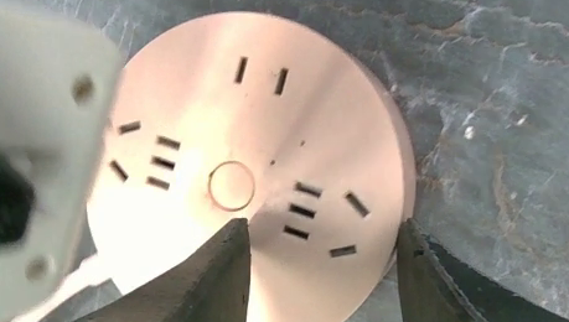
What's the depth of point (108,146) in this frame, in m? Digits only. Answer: 0.169
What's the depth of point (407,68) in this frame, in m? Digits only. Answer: 0.167
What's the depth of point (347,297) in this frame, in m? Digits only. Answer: 0.146
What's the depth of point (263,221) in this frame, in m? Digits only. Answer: 0.153
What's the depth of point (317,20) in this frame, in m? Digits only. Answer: 0.177
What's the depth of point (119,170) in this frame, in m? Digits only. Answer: 0.168
